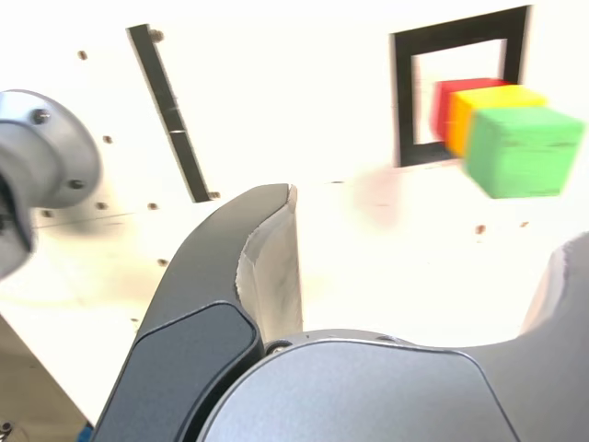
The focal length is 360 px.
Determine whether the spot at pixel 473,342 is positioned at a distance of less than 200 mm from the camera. no
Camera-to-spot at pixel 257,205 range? 100 mm
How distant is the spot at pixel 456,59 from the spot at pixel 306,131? 120 mm
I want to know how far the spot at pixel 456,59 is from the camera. 258 mm
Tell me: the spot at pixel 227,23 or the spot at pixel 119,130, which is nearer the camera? the spot at pixel 227,23
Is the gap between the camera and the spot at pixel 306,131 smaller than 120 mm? no
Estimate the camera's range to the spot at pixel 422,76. 264 mm
